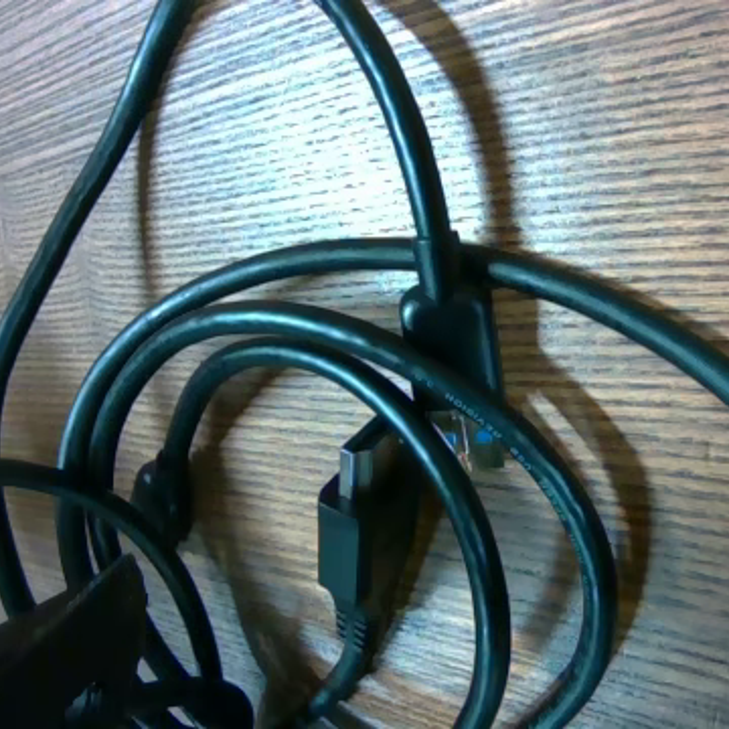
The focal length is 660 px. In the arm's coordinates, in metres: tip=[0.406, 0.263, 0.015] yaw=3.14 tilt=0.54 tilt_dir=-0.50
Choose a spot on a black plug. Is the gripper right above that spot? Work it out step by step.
Black plug: pixel (361, 531)
Where the gripper would land: (507, 559)
Offset right in the image ≈ -0.025 m
Offset up in the image ≈ 0.002 m
Image right, in the arm's axes = (cos(yaw), sin(yaw)) = (cos(3.14), sin(3.14)) = (-1.000, 0.002)
Image up, in the arm's axes = (-sin(yaw), cos(yaw)) = (-0.002, -1.000)
Move = offset right × image right + offset up × image up = -0.025 × (-1.000, 0.002) + 0.002 × (-0.002, -1.000) = (0.025, -0.002) m
New position = tip + move = (0.406, 0.263) + (0.025, -0.002) = (0.431, 0.261) m
Length of the move = √(0.025² + (-0.002)²) = 0.025 m
Lined up (within 0.02 m)? 0.025 ≥ 0.02, so no
